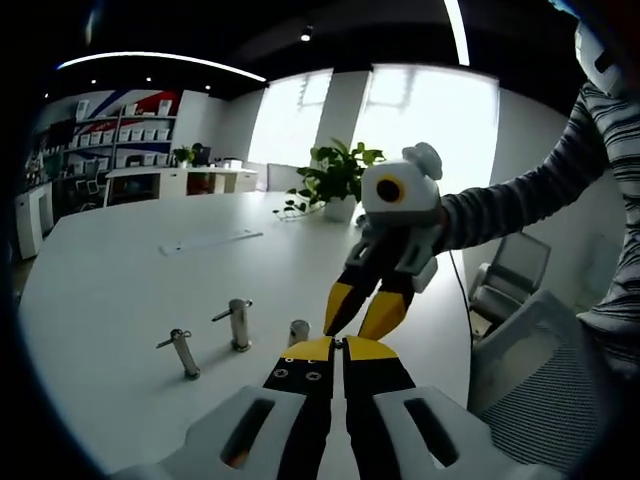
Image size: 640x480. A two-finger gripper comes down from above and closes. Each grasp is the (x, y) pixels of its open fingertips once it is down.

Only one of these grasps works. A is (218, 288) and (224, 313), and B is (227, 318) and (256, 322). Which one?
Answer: B

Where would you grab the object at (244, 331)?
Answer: [[206, 325], [266, 325]]

